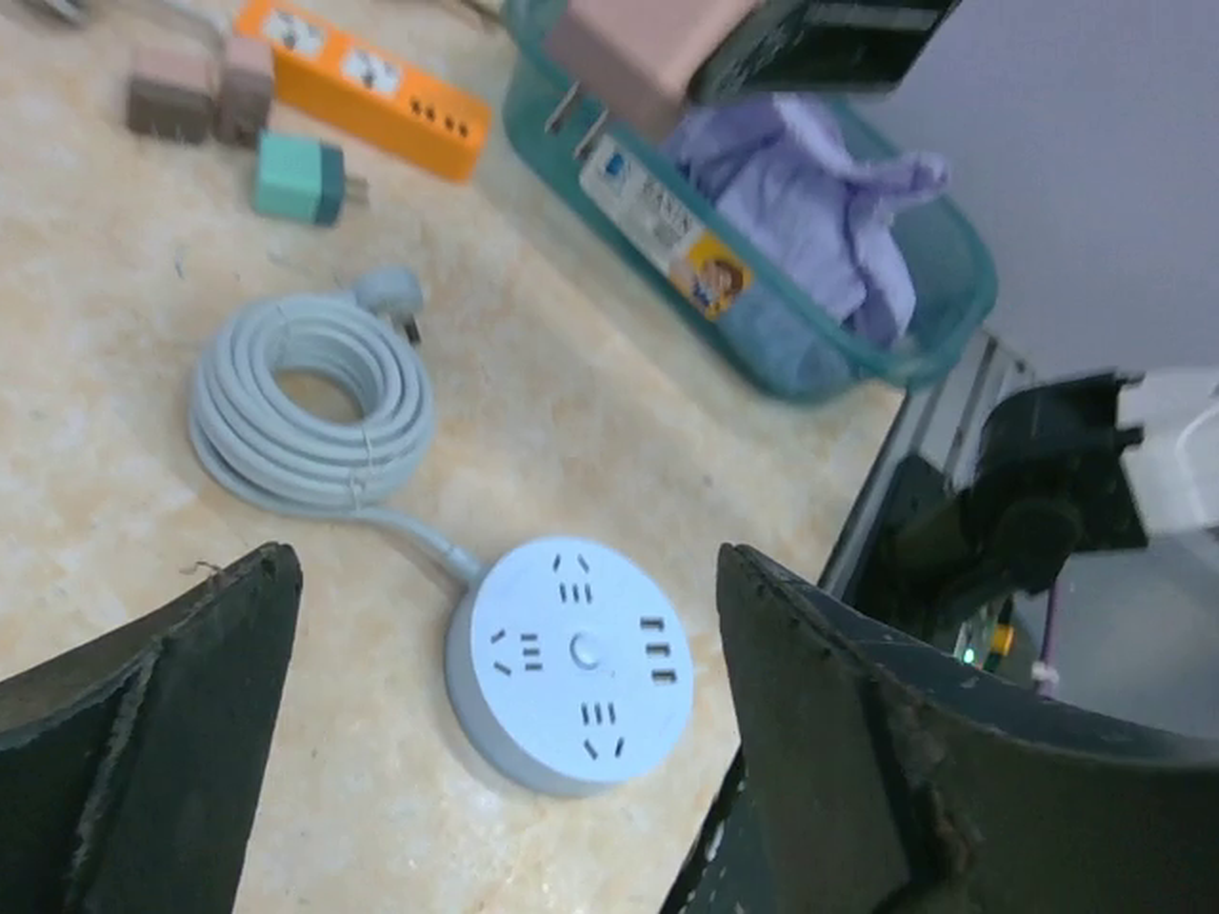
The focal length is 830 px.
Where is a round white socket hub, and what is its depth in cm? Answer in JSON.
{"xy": [566, 642], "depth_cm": 35.1}
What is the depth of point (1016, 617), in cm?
51.7
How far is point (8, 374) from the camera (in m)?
0.34
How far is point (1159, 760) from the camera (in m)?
0.05
